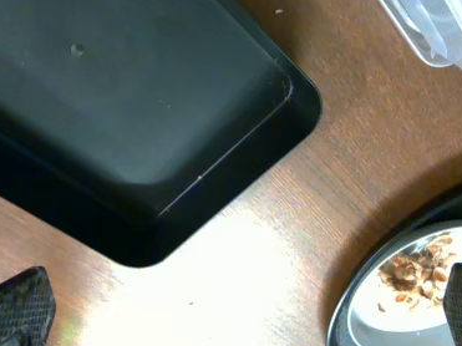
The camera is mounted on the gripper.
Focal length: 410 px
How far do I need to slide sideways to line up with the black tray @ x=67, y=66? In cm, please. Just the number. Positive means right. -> -12.1
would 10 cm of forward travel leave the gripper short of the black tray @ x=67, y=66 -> Yes
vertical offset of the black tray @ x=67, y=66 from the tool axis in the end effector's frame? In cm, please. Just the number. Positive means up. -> +0.2
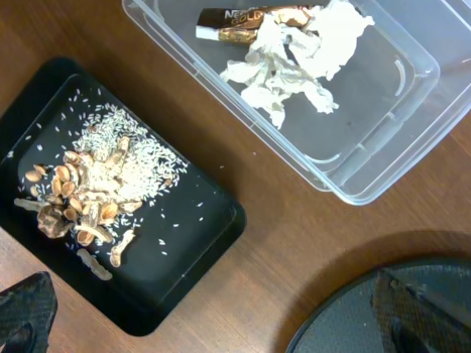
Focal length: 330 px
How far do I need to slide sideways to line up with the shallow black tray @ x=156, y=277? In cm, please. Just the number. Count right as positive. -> -7.1
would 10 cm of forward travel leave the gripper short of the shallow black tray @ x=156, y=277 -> Yes
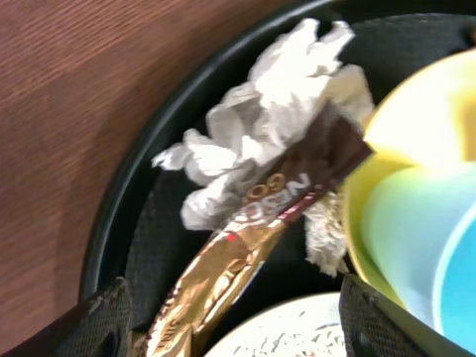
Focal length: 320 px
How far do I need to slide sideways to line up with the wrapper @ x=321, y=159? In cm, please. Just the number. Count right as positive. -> +3.4
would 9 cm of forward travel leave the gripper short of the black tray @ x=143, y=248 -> No
